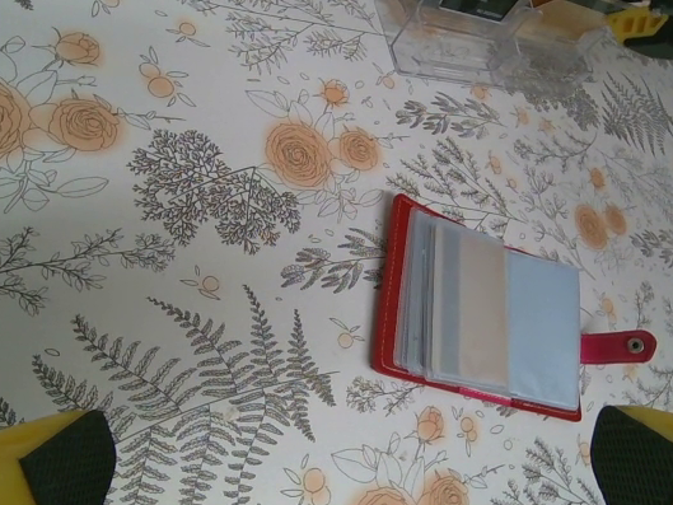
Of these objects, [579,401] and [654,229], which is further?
[654,229]

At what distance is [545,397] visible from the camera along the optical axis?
0.968 feet

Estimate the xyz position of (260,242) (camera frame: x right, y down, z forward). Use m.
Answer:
(-0.038, -0.005, 0.246)

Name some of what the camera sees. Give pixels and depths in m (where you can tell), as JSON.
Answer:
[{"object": "clear tray", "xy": [490, 33]}, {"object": "beige card", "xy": [484, 314], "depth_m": 0.290}]

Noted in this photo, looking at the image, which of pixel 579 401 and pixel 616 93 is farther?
pixel 616 93

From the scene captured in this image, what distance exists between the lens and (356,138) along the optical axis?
30.0 cm

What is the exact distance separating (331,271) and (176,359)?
0.296 feet

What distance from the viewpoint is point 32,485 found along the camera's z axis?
0.238ft

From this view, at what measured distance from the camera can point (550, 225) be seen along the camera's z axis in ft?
1.218

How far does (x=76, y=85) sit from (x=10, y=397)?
13.6 cm

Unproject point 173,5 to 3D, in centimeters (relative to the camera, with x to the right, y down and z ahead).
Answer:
(-8.7, -13.2, 26.4)

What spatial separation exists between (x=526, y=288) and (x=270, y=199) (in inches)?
6.80

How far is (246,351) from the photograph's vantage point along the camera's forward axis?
0.225 metres

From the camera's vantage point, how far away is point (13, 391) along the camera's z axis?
7.01 inches

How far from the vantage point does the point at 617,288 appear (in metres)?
0.390

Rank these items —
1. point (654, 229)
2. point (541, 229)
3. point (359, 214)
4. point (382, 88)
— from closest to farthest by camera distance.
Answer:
point (359, 214) < point (382, 88) < point (541, 229) < point (654, 229)

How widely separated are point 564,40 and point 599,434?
1.328 feet

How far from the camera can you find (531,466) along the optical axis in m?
0.288
